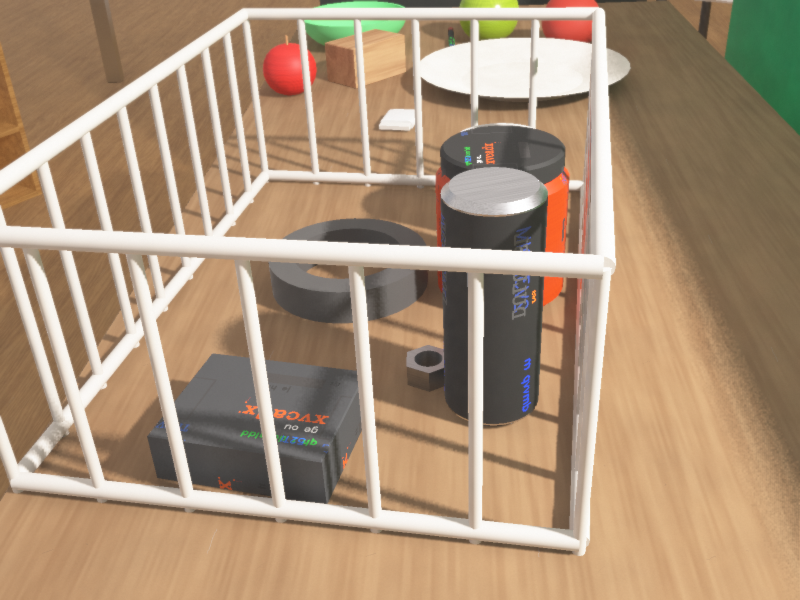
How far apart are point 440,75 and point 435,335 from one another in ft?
1.751

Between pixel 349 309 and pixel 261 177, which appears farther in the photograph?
pixel 261 177

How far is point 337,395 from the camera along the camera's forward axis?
0.461m

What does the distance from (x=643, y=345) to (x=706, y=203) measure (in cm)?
22.6

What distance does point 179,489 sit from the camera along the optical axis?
16.97 inches

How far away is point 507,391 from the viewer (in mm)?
463

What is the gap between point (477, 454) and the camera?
14.88 inches

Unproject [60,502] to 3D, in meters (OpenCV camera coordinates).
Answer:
(-0.172, 0.103, 0.442)

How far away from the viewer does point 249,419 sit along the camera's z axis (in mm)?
446

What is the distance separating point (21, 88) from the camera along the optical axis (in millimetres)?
3342

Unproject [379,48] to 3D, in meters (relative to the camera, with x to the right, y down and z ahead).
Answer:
(-0.024, -0.296, 1.025)

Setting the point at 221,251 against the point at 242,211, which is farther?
the point at 242,211

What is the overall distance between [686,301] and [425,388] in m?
0.198

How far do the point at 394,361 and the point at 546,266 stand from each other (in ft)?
0.744

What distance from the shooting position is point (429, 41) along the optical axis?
1194 mm

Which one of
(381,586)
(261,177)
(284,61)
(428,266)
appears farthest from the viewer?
(284,61)

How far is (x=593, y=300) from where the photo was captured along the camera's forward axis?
1.082ft

